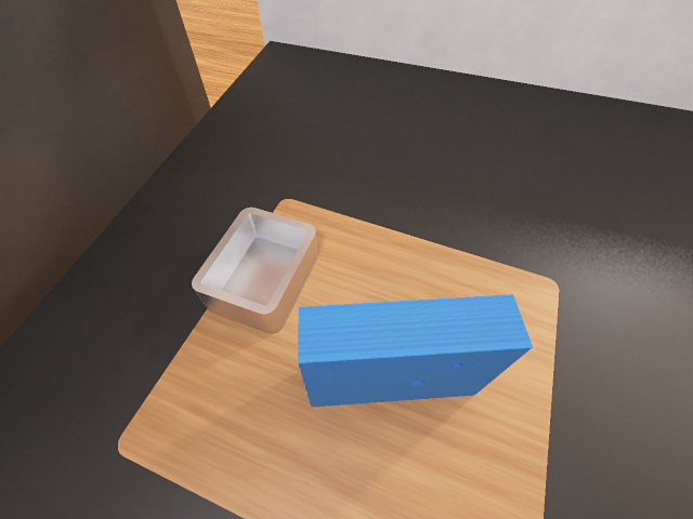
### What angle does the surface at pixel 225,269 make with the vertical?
About 0°.

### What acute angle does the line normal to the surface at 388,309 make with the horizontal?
About 90°.

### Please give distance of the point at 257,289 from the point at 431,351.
About 20 centimeters.

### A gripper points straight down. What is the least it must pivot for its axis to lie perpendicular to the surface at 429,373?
About 90°.

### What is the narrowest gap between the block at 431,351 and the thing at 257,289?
About 4 centimeters.

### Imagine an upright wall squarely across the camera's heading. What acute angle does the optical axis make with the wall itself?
About 34°.

